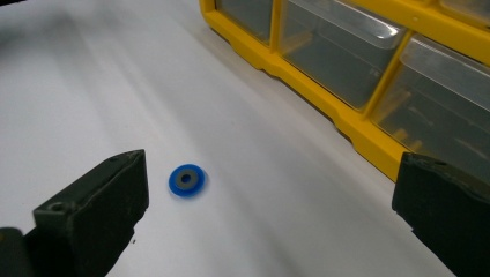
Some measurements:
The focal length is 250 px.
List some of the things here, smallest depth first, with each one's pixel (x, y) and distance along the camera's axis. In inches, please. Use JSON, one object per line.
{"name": "yellow drawer organizer", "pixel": [395, 77], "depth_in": 7.0}
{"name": "blue round washer", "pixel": [187, 180], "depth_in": 8.2}

